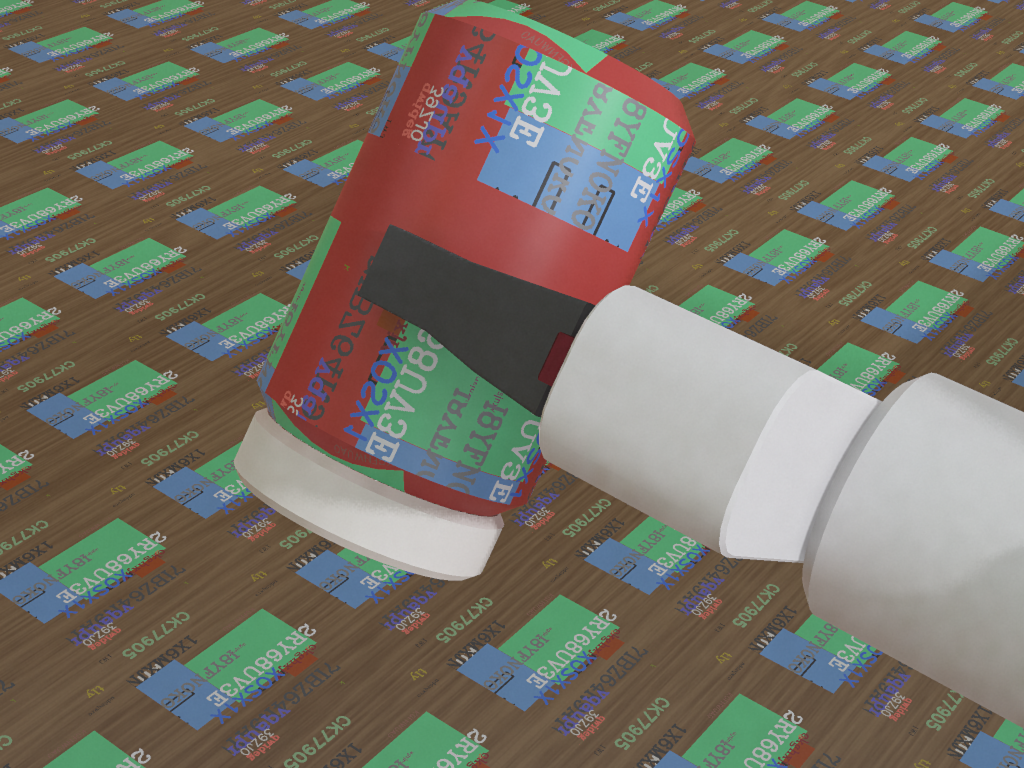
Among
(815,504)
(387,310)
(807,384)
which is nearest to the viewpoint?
(807,384)

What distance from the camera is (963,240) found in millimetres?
1966

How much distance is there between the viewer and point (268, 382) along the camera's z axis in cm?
32.3

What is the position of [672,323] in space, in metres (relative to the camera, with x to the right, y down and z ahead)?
(0.025, -0.009, 0.246)

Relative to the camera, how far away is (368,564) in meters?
1.399

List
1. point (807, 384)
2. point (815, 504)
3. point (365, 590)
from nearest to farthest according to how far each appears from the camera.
point (807, 384)
point (815, 504)
point (365, 590)

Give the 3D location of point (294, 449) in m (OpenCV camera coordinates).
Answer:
(-0.044, 0.013, 0.316)

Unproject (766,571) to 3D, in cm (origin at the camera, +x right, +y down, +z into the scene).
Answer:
(23.1, 17.0, 142.3)

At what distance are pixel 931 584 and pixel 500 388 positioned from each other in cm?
8.0

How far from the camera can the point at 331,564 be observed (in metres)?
1.396

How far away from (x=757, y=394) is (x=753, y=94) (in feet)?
6.990

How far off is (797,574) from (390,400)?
116.3 centimetres

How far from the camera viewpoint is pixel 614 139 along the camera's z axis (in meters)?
0.306

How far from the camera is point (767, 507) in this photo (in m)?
0.249

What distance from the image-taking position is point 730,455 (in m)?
0.235

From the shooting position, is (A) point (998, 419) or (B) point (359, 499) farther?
(B) point (359, 499)

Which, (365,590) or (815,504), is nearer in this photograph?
(815,504)

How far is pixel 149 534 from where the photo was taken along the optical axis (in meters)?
1.415

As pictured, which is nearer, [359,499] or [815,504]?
[815,504]

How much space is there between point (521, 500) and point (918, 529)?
0.093 meters

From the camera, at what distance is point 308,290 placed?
1.058 feet

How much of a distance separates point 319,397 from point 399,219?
0.039m

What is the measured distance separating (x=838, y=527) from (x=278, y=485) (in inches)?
4.46
